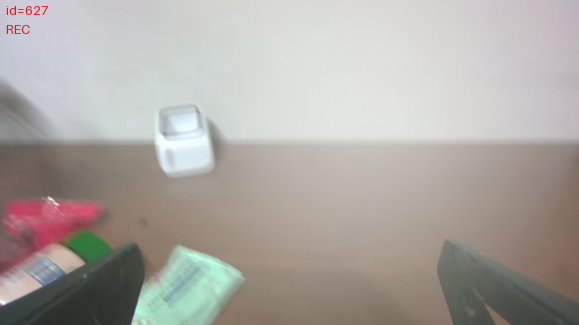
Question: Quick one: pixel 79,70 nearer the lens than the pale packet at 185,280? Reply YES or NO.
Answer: NO

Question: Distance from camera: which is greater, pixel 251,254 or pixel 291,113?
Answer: Pixel 291,113

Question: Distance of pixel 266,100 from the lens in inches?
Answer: Approximately 23.0 inches

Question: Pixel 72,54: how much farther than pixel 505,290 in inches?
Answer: Approximately 19.7 inches

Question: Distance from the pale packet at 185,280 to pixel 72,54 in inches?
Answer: Approximately 21.2 inches

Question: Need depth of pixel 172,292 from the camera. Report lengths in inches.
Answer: Approximately 10.7 inches

